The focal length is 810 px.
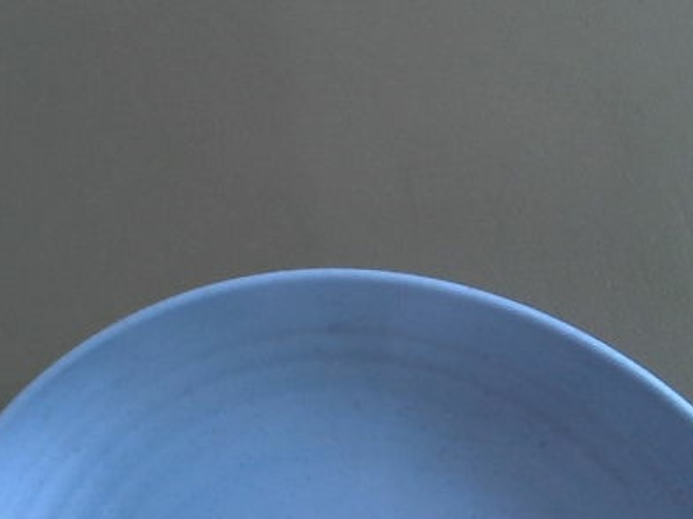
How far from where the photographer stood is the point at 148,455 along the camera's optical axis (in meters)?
0.21

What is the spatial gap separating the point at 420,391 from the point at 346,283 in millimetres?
36

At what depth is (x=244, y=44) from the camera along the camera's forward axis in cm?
22.9

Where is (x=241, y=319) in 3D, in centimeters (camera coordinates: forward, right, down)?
(20.1, -2.6, 1.5)

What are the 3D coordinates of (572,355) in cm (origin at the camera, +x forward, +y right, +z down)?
(19.4, 5.2, 2.2)

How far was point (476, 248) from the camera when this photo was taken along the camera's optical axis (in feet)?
0.72

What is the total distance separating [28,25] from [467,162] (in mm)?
135

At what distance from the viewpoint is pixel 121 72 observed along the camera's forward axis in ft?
0.76

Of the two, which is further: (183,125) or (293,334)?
(183,125)

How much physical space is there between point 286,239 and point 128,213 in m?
0.05

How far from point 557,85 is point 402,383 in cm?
8.7

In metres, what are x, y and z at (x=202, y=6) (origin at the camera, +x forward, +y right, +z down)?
(0.231, -0.041, -0.072)

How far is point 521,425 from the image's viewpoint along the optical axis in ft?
0.68

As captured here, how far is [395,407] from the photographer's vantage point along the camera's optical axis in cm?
21.2

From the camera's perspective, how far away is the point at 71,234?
230mm

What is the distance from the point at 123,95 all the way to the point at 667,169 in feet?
0.49

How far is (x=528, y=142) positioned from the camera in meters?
0.22

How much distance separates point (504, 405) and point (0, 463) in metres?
0.13

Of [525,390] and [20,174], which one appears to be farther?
[20,174]

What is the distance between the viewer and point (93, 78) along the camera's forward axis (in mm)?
233

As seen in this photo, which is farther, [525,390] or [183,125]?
[183,125]
